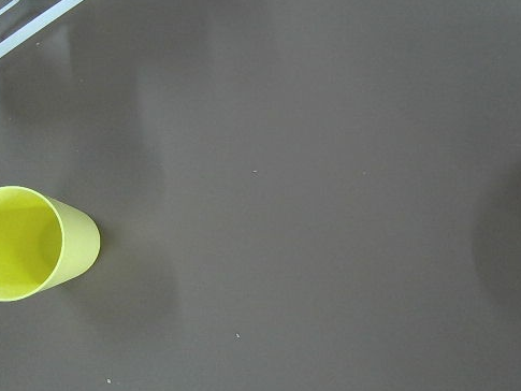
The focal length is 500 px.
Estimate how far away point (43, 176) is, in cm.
41.4
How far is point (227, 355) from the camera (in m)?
0.395
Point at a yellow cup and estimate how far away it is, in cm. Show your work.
Pixel: (17, 243)
Edge pixels: (30, 188), (30, 295)
Apparent size = 295 - 188 = 107 px
Actual size ≈ 7.5 cm
Depth = focal length · actual size / apparent size = 500 · 7.5 / 107 = 35.0 cm
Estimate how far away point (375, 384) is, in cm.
39.0
